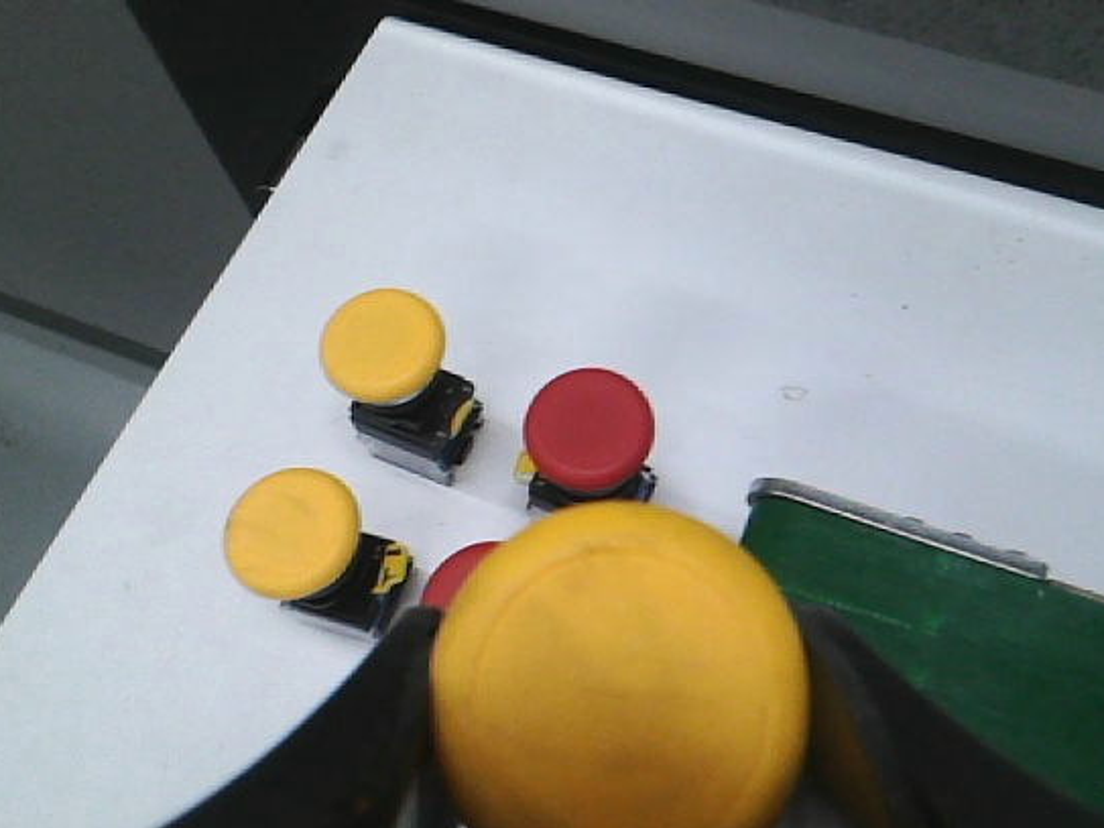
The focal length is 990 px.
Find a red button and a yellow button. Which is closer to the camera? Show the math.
Red button: pixel (588, 432), depth: about 28.5 cm
Yellow button: pixel (621, 692), depth: about 10.0 cm
Compare the depths: 10.0 < 28.5
Answer: yellow button
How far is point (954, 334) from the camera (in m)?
0.376
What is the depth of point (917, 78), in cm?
38.0
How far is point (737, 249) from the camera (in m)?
0.397
